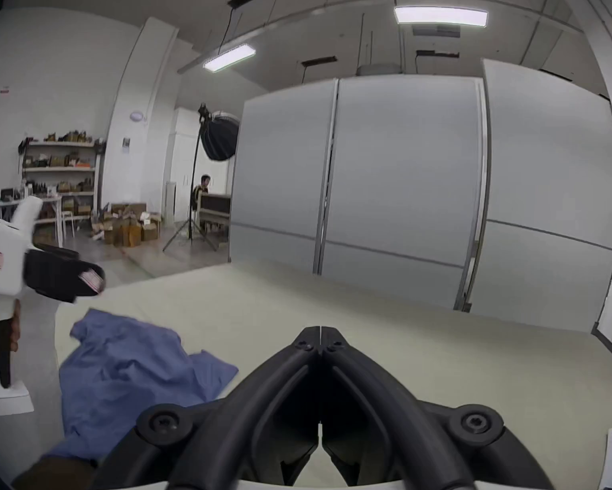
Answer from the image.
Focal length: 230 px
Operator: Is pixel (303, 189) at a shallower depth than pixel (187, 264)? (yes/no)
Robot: yes
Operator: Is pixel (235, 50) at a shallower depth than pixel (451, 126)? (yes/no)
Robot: no
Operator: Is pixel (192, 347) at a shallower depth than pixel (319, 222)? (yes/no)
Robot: yes
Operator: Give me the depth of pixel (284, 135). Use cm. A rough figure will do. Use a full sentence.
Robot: The distance from the camera to pixel (284, 135) is 165 cm.
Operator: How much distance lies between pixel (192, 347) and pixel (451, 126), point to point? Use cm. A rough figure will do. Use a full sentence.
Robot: The 3D distance between pixel (192, 347) and pixel (451, 126) comes to 161 cm.
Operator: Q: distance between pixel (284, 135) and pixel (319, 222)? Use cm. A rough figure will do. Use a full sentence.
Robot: The actual distance between pixel (284, 135) and pixel (319, 222) is close to 75 cm.
